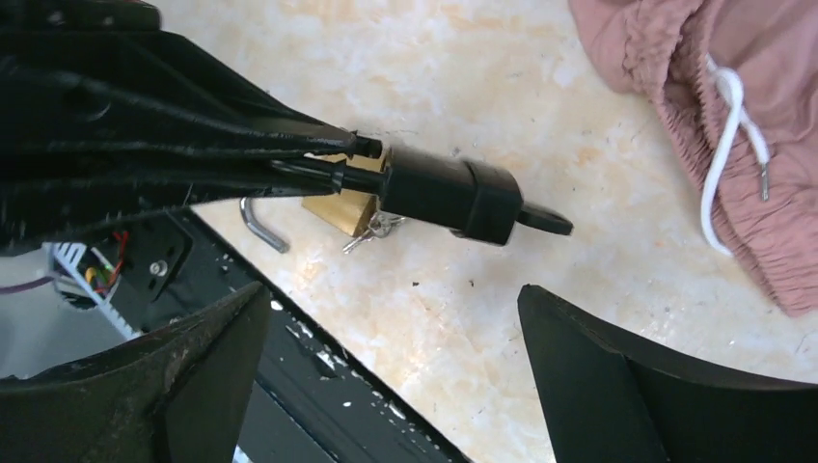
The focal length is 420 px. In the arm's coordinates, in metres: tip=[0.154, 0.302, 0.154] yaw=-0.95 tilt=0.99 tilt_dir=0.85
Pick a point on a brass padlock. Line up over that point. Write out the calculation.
Brass padlock: at (344, 209)
Spot straight below the gripper: (469, 280)
Error right in the picture ≈ -0.086 m
Error up in the picture ≈ 0.049 m
Picture right, in the arm's axes = (cos(yaw), sin(yaw)) = (cos(-0.95), sin(-0.95)) = (0.582, -0.813)
Picture up, in the arm's axes = (-sin(yaw), cos(yaw)) = (0.813, 0.582)
Move = error right * picture right + error up * picture up = -0.086 * (0.582, -0.813) + 0.049 * (0.813, 0.582) = (-0.010, 0.098) m
New position = tip + move = (0.154, 0.302) + (-0.010, 0.098) = (0.144, 0.400) m
Length of the move = sqrt((-0.010)^2 + 0.098^2) = 0.099 m
Lined up to begin with (within 0.02 m)? 0.099 >= 0.02, so no
